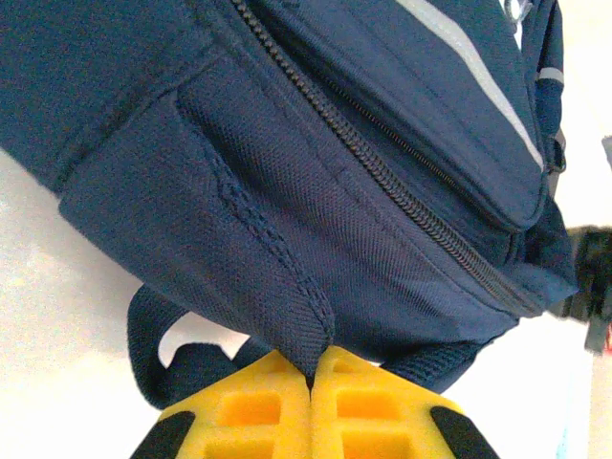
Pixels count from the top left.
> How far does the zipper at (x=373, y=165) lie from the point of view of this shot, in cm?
9.0 cm
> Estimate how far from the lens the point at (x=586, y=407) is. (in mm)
577 mm
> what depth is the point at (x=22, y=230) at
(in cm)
13.2 cm
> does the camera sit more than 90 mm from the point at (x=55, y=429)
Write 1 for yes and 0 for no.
1
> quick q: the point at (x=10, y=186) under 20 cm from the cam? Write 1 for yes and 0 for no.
1
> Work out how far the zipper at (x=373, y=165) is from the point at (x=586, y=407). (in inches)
27.8 in
